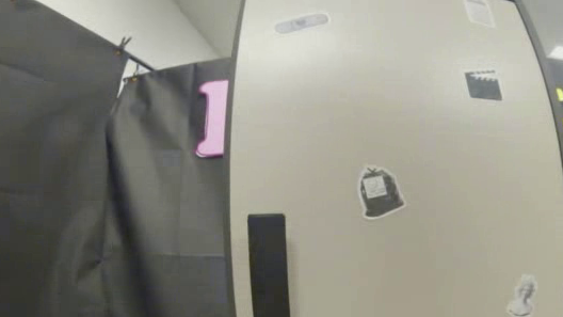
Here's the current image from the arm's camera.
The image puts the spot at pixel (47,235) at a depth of 31 in.
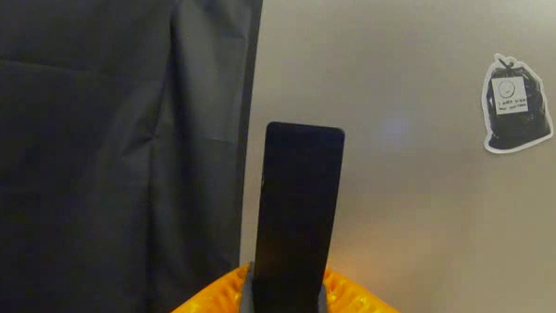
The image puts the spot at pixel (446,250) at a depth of 5 in.
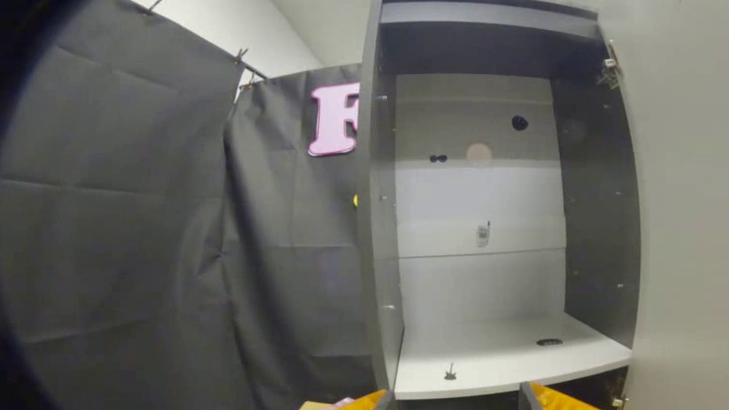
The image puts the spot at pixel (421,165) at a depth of 24 in.
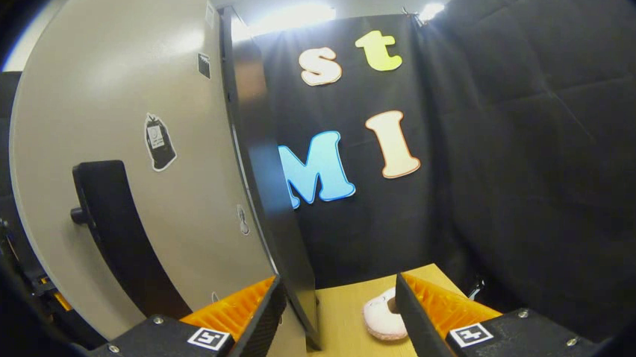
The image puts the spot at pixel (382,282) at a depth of 28 in.
